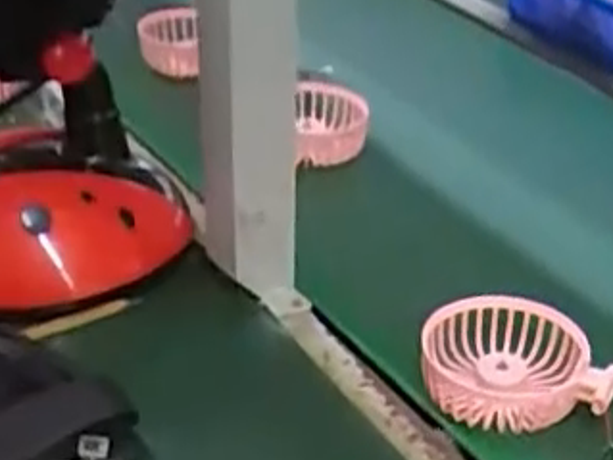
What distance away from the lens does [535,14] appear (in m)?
1.05

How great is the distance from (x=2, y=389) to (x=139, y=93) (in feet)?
1.36

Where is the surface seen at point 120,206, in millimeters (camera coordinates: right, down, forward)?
(-105, -12, 645)

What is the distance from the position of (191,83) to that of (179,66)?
0.02 metres

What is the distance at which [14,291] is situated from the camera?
0.64m

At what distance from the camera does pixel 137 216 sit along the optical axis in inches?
25.58

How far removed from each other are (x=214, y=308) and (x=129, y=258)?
7.6cm

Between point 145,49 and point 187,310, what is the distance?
395mm

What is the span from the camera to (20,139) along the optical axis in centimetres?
67.5

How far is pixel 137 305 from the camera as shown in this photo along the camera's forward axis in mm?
629

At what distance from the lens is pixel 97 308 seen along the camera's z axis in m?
0.62

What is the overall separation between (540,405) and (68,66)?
313mm

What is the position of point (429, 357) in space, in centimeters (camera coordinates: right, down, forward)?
(6.4, 6.6, 54.9)

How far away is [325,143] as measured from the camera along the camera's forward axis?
0.80 meters

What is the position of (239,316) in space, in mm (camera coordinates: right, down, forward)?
(-36, 48, 603)

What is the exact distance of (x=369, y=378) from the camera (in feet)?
1.89

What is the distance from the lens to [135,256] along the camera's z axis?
0.66 metres

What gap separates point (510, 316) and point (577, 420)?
0.244 ft
